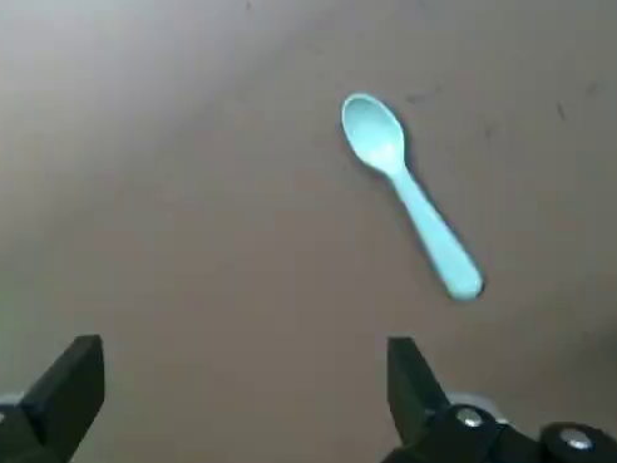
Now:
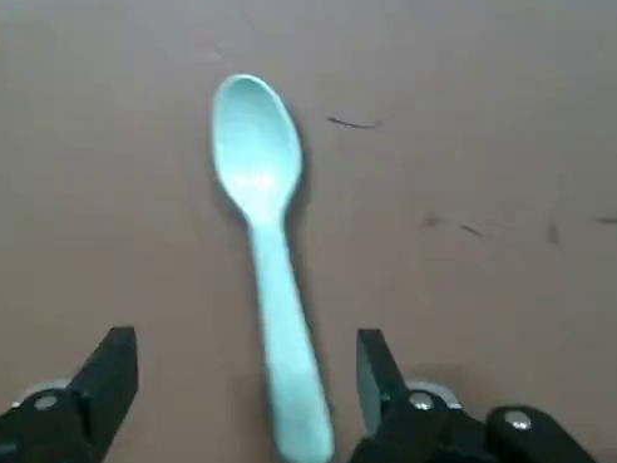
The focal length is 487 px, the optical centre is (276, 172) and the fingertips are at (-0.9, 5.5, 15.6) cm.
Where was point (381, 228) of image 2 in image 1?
[462, 147]
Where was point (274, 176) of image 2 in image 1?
[390, 144]
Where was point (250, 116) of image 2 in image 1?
[364, 116]
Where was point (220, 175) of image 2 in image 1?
[359, 155]
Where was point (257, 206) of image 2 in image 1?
[388, 163]
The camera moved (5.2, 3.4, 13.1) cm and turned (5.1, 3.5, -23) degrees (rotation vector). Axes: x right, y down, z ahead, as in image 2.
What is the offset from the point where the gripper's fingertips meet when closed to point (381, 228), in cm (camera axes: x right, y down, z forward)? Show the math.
Match in image 1: (462, 147)
Lens distortion: small
Without the rotation = (462, 147) rotated by (-5.1, -3.5, 23) degrees = (417, 257)
Disparity in x = 417 − 381 = 36 px
Pixels from centre = 417 − 276 = 141 px
Depth = (focal length × move right − pixels from centre × move ahead) ÷ disparity = (487 × 5.2 − 141 × 13.1) ÷ 36 = (2532.4 − 1847.1) ÷ 36 = 685.3 ÷ 36 = 19.0 cm
Right of the camera = (x − centre x) × depth ÷ focal length = (381 − 276) × 19.0 ÷ 487 = 4.1 cm
Down from the camera = (y − centre y) × depth ÷ focal length = (228 − 172) × 19.0 ÷ 487 = 2.2 cm
Offset = (right, down, depth) − fingertips = (4.1, 2.2, 19.0) − (-0.9, 5.5, 15.6) = (5.0, -3.3, 3.4) cm
Would the fingertips close on that exact spot? no
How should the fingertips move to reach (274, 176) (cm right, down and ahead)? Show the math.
Match in image 1: (390, 144)
Lens distortion: small
Without the rotation = (390, 144) rotated by (-5.1, -3.5, 23) degrees = (353, 227)
Disparity in x = 353 − 274 = 79 px
Pixels from centre = 353 − 276 = 77 px
Depth = (focal length × move right − pixels from centre × move ahead) ÷ disparity = (487 × 5.2 − 77 × 13.1) ÷ 79 = (2532.4 − 1008.7) ÷ 79 = 1523.7 ÷ 79 = 19.3 cm
Right of the camera = (x − centre x) × depth ÷ focal length = (274 − 276) × 19.3 ÷ 487 = -0.1 cm
Down from the camera = (y − centre y) × depth ÷ focal length = (176 − 172) × 19.3 ÷ 487 = 0.2 cm
Offset = (right, down, depth) − fingertips = (-0.1, 0.2, 19.3) − (-0.9, 5.5, 15.6) = (0.8, -5.3, 3.7) cm
Would the fingertips close on that exact spot? no
